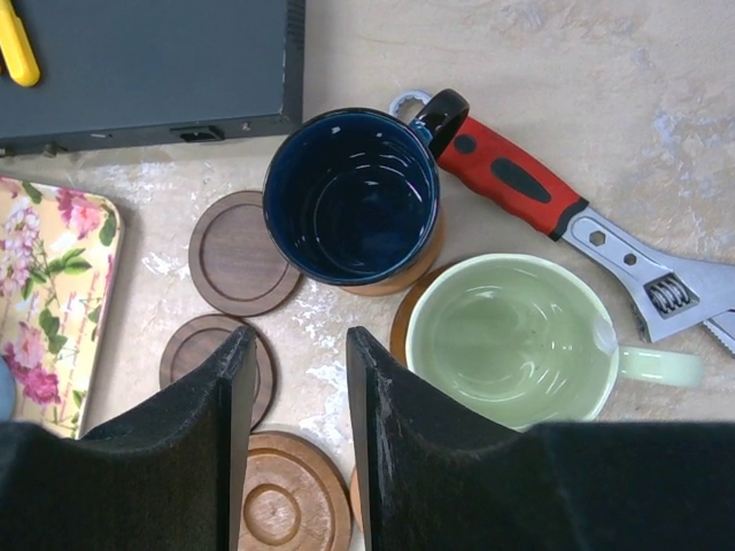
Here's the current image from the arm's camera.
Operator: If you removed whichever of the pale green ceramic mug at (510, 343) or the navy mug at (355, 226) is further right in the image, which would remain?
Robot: the navy mug
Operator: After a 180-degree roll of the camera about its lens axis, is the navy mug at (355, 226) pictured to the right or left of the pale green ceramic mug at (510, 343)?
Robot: right
